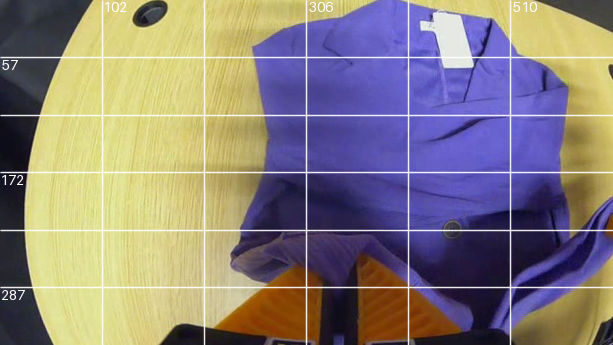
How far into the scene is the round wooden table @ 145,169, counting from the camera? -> 34.3 cm
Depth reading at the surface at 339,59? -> 35.7 cm
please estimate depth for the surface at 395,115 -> 34.1 cm
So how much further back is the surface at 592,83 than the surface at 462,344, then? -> 30.1 cm
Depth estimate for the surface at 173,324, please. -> 31.0 cm
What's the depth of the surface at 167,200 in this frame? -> 33.7 cm
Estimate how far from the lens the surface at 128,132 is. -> 35.2 cm
